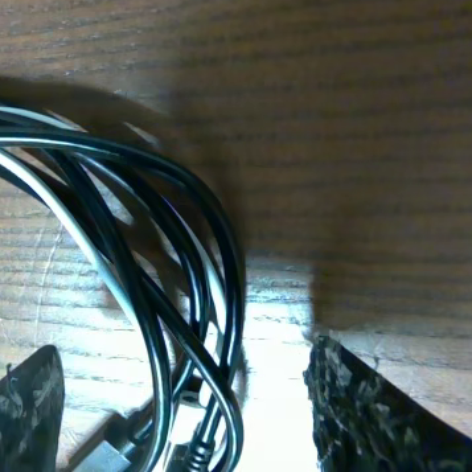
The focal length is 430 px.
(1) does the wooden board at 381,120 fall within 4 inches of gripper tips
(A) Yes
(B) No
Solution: (A) Yes
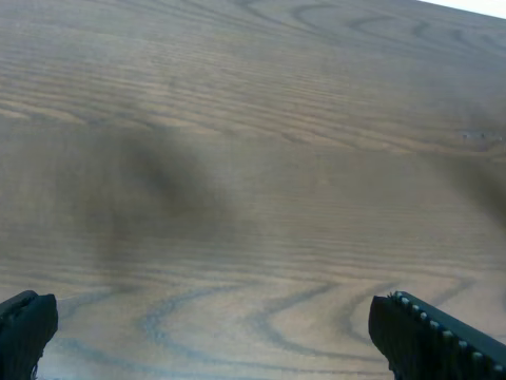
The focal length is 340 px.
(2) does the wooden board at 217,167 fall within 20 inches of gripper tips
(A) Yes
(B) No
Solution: (A) Yes
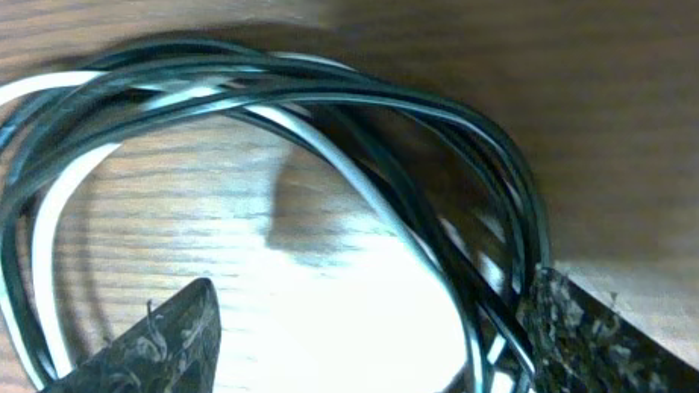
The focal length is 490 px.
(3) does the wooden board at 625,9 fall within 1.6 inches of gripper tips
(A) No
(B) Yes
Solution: (A) No
